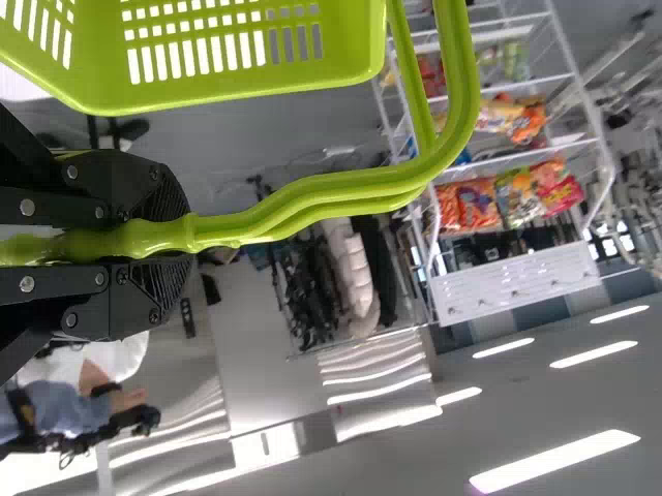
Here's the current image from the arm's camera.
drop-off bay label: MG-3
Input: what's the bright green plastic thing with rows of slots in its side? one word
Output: basket
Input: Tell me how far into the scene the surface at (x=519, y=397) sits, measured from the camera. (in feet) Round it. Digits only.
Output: 15
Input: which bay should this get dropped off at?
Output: it should go to bay MG-3.
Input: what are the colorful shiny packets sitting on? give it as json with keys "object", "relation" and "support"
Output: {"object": "colorful packets", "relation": "on", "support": "white wire rack"}
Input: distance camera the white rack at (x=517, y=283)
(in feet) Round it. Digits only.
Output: 5
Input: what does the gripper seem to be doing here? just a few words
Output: holding a green basket by its handle
